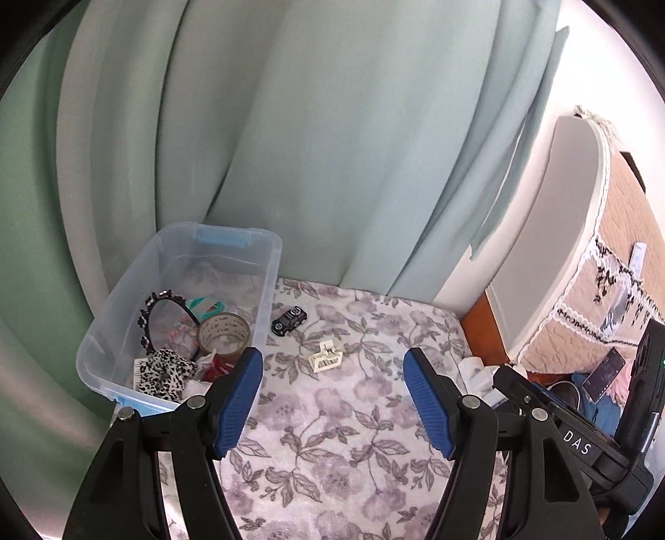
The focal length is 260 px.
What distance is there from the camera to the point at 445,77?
32.3cm

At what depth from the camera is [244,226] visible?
0.58 metres

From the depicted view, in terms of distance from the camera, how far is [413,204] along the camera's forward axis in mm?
521

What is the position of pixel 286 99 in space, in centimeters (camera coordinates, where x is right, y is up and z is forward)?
(-8.4, 33.7, 37.2)

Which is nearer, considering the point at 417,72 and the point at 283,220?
the point at 417,72

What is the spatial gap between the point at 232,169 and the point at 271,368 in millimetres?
425

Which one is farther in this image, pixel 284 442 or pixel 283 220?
pixel 283 220

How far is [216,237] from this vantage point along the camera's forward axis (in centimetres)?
54.3

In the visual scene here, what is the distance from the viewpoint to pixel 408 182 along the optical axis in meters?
0.49

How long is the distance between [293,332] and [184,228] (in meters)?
0.34

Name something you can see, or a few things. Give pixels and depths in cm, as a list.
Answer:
- floral blanket (353,416): 44.1 cm

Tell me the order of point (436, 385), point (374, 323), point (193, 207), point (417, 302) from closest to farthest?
1. point (436, 385)
2. point (193, 207)
3. point (374, 323)
4. point (417, 302)

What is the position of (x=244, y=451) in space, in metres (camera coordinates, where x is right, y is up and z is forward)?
(-0.147, -0.280, 0.343)

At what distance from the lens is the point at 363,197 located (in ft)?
1.72

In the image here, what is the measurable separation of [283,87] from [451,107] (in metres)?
0.32

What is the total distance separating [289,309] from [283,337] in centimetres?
7.4

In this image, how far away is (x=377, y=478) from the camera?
35.0cm

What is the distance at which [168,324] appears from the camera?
0.43 m
